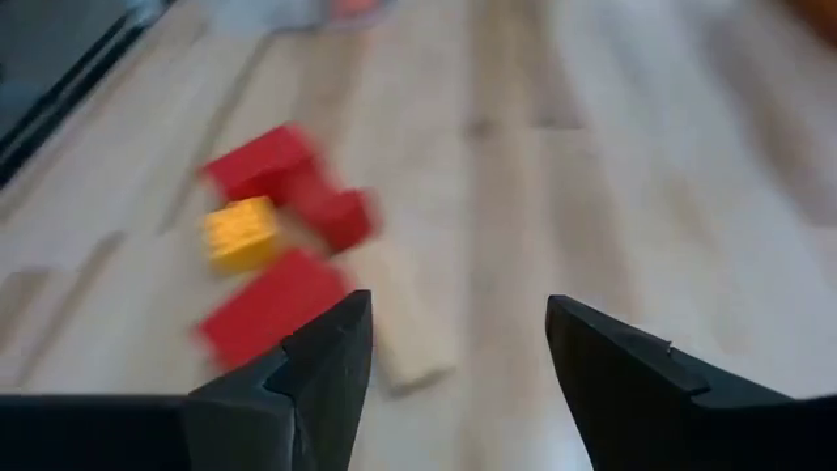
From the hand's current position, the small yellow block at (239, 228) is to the left.
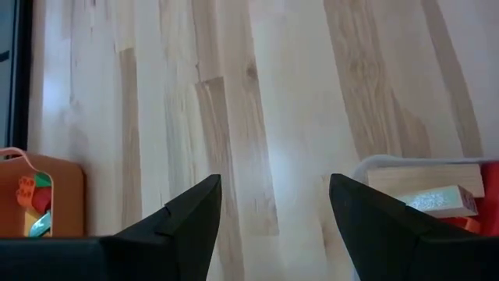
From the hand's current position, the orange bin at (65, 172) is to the left.
